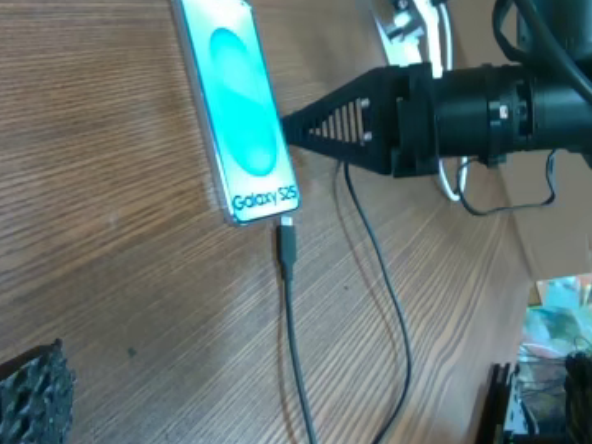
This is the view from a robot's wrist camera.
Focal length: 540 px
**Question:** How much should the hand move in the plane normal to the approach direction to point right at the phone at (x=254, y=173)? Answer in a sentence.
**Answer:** The alignment correction needed for the phone at (x=254, y=173) in the end effector's frame is 0.045 meters left and 0.060 meters down.

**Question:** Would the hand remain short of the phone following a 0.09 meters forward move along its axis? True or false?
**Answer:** True.

